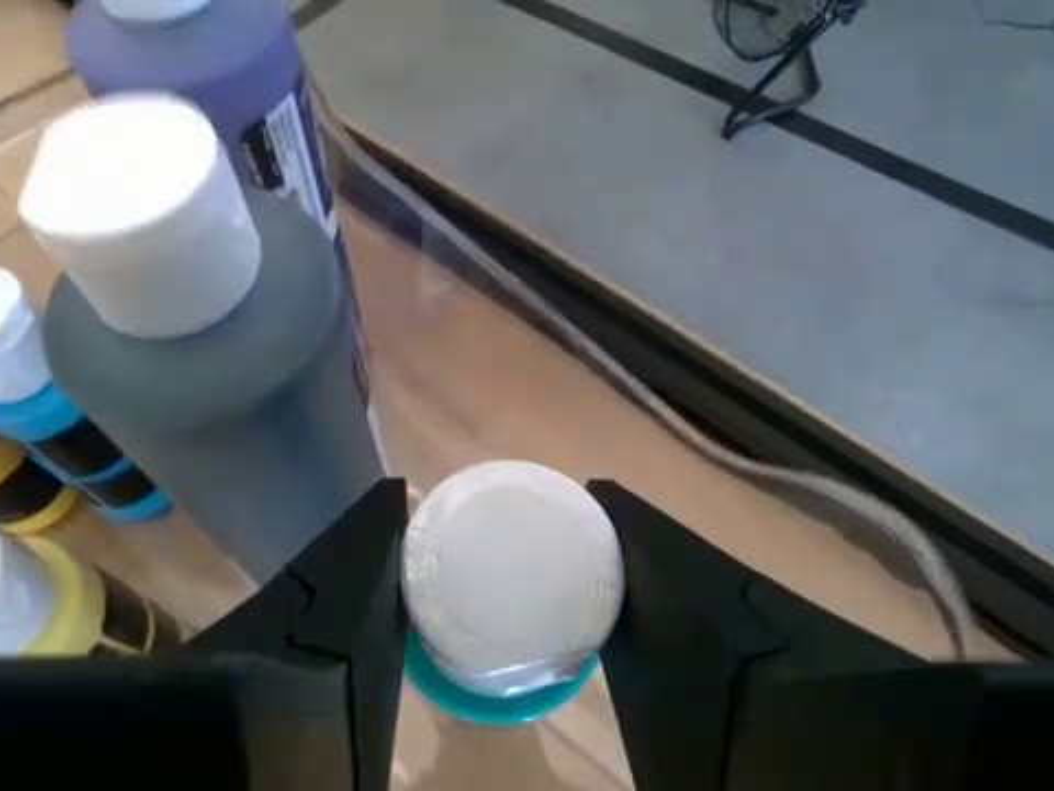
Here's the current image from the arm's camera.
Q1. How wide does the white cap at pixel [510, 559] measure?
[a] 1.4 centimeters
[b] 2.6 centimeters
[c] 0.8 centimeters
[d] 0.4 centimeters
A1. [b]

Q2. Given the white cap at pixel [510, 559] and the lilac bottle at pixel [211, 80], return the one closer to the camera.
[a] the lilac bottle
[b] the white cap
A2. [b]

Q3. Give me the direct distance from the white cap at pixel [510, 559] to the lilac bottle at pixel [211, 80].
[a] 19.9 centimeters
[b] 33.2 centimeters
[c] 7.2 centimeters
[d] 11.9 centimeters
A3. [d]

